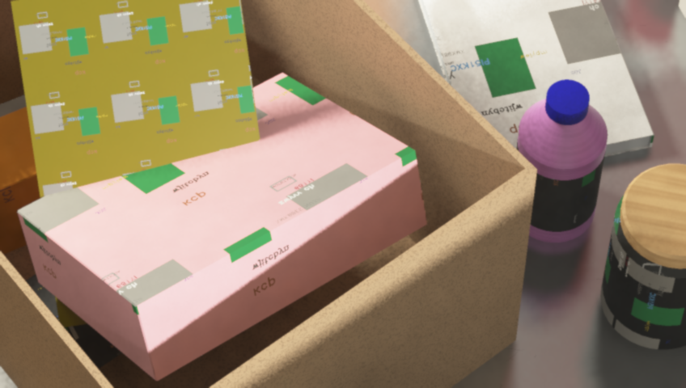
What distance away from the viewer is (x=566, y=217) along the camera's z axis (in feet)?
4.82

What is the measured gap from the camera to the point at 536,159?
1.42 m

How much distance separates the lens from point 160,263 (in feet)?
4.13

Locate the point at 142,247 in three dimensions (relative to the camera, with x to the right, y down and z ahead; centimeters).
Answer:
(-12.6, 3.4, 127.5)

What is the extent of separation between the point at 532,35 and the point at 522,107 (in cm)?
6.9

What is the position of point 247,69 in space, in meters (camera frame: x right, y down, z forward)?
(-0.063, -0.083, 1.352)

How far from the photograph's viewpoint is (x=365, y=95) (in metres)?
1.42

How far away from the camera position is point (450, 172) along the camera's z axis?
1.37m

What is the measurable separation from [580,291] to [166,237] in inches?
13.64

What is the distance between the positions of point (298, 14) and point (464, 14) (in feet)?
0.67

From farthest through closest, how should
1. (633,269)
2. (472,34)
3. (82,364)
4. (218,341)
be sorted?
(472,34), (633,269), (218,341), (82,364)

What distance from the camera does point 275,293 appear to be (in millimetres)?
1292

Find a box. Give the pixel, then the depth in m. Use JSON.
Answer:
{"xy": [226, 229], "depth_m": 1.277}

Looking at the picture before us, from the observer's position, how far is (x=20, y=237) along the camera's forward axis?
148.5 centimetres

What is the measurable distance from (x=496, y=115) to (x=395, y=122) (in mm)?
163

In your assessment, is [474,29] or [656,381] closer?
[656,381]

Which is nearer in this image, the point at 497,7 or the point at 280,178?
the point at 280,178

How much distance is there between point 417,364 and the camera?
1.36 metres
